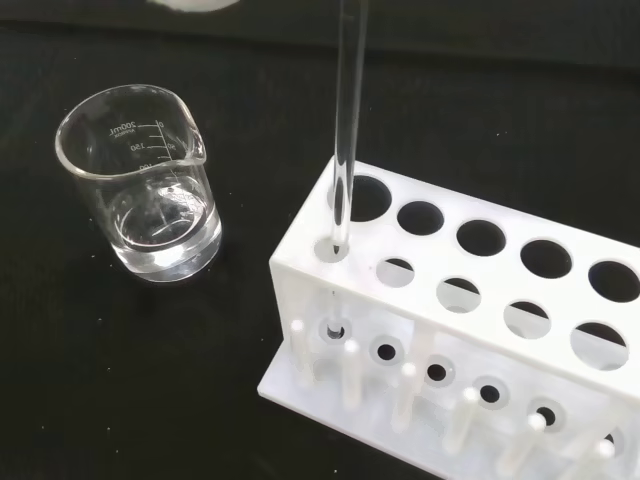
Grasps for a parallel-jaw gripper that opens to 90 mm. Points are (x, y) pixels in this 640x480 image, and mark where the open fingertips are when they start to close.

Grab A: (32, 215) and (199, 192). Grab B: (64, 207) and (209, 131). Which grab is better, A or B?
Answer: B

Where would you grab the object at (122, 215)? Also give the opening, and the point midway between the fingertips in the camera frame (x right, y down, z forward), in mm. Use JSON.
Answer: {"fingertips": [[56, 198], [218, 139]], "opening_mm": 89, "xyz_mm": [-97, -39, 327]}

